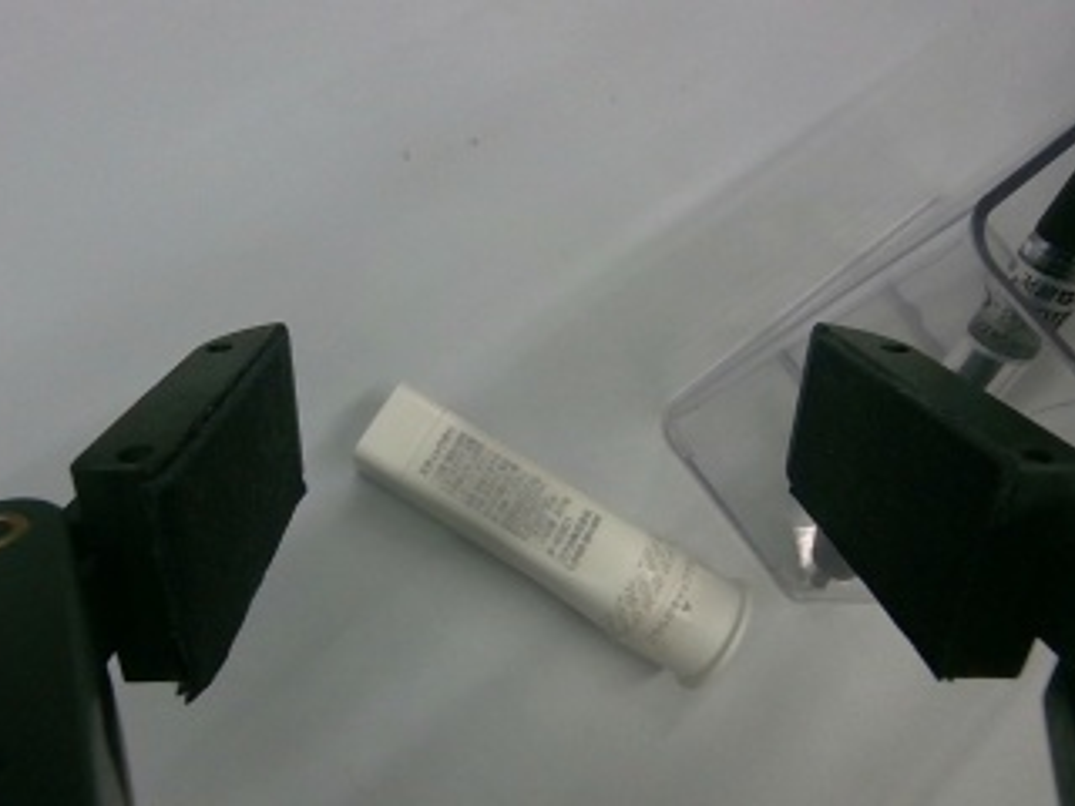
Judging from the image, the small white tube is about 87 millimeters long.
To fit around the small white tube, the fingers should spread 20 millimeters.
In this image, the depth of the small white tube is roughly 150 millimeters.
